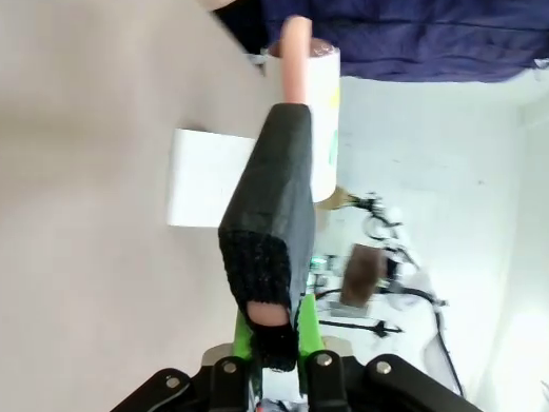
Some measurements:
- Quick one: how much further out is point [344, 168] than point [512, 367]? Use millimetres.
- Point [344, 168] is farther by 1202 millimetres.
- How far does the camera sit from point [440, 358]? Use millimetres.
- I'd say 1031 millimetres.
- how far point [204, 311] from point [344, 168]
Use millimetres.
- I'd say 3650 millimetres.
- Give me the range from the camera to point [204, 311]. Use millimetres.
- The camera is 525 millimetres from point [204, 311].
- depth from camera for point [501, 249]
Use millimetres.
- I'd estimate 3561 millimetres.
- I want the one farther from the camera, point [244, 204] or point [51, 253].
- That would be point [51, 253].
